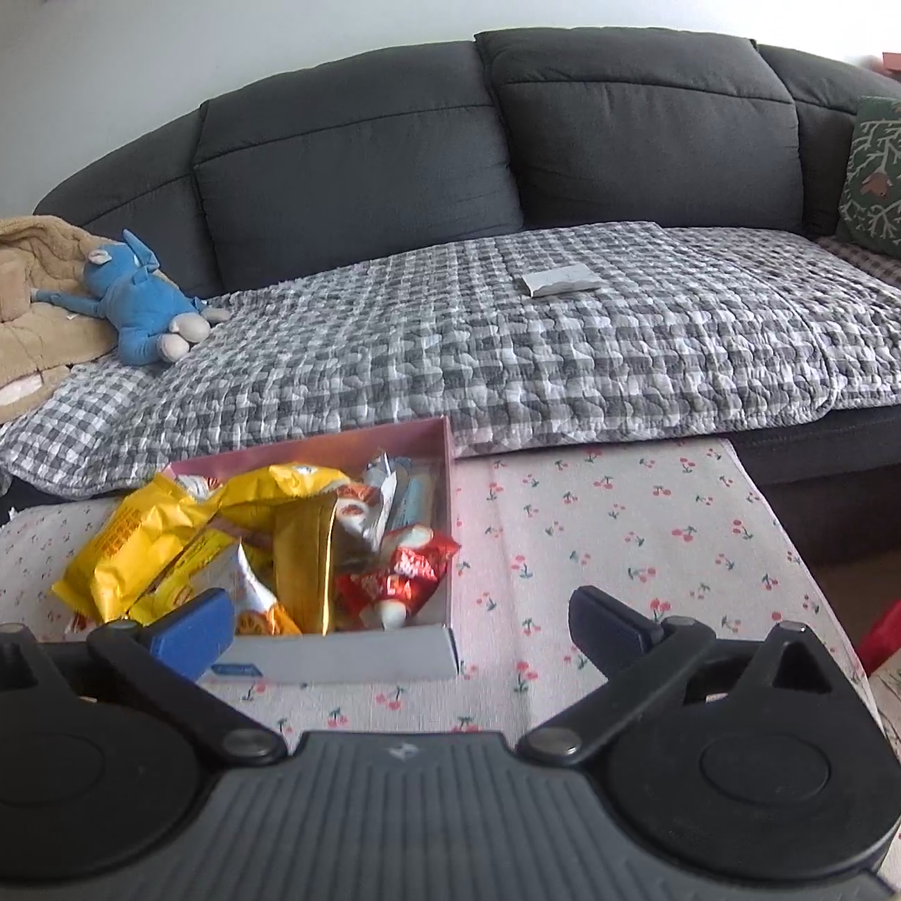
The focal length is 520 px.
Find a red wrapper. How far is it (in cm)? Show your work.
Location: (388, 593)
Opposite edges: (353, 615), (445, 535)
Size in the image = √((445 - 353)² + (615 - 535)²) = 122 px
True size ≈ 6.6 cm
Depth = focal length · true size / size in the image = 520 · 6.6 / 122 = 28.1 cm
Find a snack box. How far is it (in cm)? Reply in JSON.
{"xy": [418, 650], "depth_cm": 24.8}
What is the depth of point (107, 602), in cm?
27.2
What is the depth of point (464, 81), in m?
0.743
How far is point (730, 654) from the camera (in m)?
0.074
